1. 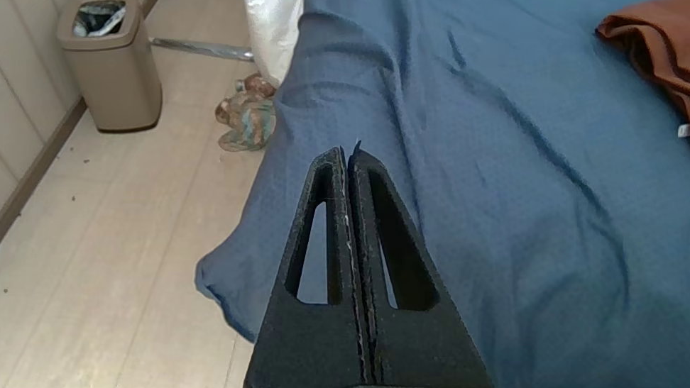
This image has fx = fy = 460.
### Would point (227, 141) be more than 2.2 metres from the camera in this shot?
no

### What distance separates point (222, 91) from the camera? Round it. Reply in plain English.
I'd estimate 1.25 metres.

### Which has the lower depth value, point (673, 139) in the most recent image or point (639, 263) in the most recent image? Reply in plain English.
Point (639, 263) in the most recent image is nearer the lens.

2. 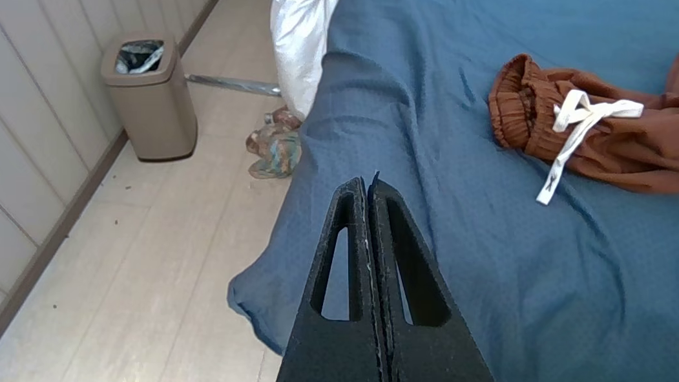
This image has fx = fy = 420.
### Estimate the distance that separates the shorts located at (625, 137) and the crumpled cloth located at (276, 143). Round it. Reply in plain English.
Best guess: 0.89 metres.

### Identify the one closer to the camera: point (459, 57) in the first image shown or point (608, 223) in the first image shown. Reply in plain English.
I'd say point (608, 223) in the first image shown.

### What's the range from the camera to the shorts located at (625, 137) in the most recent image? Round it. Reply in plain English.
Somewhere near 0.40 metres.

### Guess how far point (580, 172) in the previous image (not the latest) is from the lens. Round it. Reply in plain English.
Estimated at 0.44 metres.

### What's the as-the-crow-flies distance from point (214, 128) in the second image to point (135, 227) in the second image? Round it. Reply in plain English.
Approximately 0.39 metres.

